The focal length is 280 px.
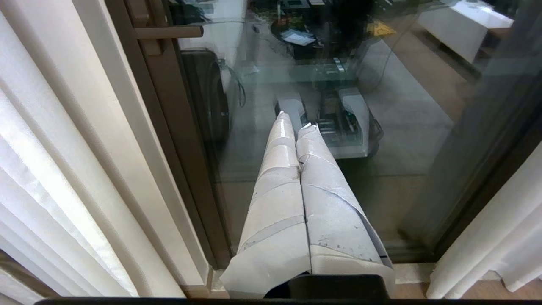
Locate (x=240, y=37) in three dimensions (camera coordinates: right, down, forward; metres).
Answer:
(-0.060, -0.226, 0.510)

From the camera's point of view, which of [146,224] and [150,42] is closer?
[150,42]

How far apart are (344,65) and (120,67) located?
0.428 meters

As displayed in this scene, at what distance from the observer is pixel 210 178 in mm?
743

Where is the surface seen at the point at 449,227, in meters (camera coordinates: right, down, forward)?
(0.635, 0.246, 0.976)

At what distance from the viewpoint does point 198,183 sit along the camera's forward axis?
74.0 cm

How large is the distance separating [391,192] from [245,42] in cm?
65.0

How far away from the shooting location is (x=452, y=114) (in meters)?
0.663

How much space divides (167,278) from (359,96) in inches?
28.62

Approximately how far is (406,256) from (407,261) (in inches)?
1.10

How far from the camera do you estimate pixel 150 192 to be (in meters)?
0.621

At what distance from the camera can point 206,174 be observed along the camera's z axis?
28.47 inches

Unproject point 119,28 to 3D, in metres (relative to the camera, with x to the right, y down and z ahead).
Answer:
(-0.255, -0.218, 0.449)

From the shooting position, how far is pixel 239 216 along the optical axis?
0.903 metres

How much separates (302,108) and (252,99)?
119 mm

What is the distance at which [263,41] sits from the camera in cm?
52.0

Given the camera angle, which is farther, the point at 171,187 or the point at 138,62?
the point at 171,187

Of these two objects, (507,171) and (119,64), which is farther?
(507,171)

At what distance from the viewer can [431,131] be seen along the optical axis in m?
0.701

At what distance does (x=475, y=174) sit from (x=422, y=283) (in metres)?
0.538

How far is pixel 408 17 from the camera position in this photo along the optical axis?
0.510 metres
